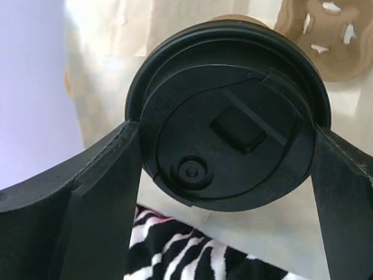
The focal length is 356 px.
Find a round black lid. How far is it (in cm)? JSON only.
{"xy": [227, 115], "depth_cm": 13.8}
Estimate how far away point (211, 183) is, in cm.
15.0
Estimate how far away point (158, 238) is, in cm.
51.3
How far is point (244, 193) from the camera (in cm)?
15.2
